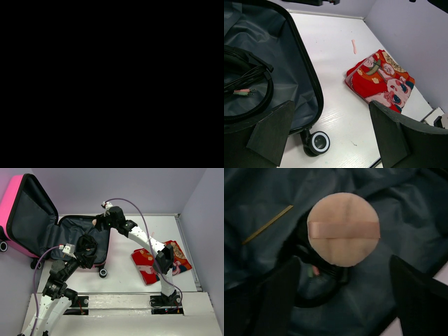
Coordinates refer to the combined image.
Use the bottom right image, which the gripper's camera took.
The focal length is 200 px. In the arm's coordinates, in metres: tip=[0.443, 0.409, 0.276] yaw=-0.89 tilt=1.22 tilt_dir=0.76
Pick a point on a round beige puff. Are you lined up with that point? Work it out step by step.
Round beige puff: at (343, 230)
Where the gripper would land if lowered vertically: (352, 265)
Offset right in the image ~ -0.005 m
Offset up in the image ~ 0.029 m
Image right, in the arm's axes = (cos(yaw), sin(yaw)) = (cos(-0.89), sin(-0.89)) = (0.629, -0.777)
Image up, in the arm's axes = (-sin(yaw), cos(yaw)) = (0.777, 0.629)
Move = offset right * image right + offset up * image up = -0.005 * (0.629, -0.777) + 0.029 * (0.777, 0.629) = (0.019, 0.022) m
Goal = tip + move = (0.443, 0.409) + (0.019, 0.022) = (0.462, 0.431) m
Length of the move = sqrt(0.019**2 + 0.022**2) = 0.029 m
Lined up (within 0.02 m)? 0.029 >= 0.02, so no
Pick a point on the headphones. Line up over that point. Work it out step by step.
Headphones: at (316, 277)
Where the gripper would land if lowered vertically: (352, 265)
Offset right in the image ~ -0.116 m
Offset up in the image ~ 0.016 m, ignoring height (the point only appears below the landing spot because of the viewpoint)
Image right, in the arm's axes = (cos(yaw), sin(yaw)) = (cos(-0.89), sin(-0.89)) = (0.629, -0.777)
Image up, in the arm's axes = (-sin(yaw), cos(yaw)) = (0.777, 0.629)
Move = offset right * image right + offset up * image up = -0.116 * (0.629, -0.777) + 0.016 * (0.777, 0.629) = (-0.061, 0.100) m
Goal = tip + move = (0.443, 0.409) + (-0.061, 0.100) = (0.382, 0.509) m
Length of the move = sqrt((-0.061)**2 + 0.100**2) = 0.117 m
Lined up before the move (within 0.02 m)? 0.117 >= 0.02, so no
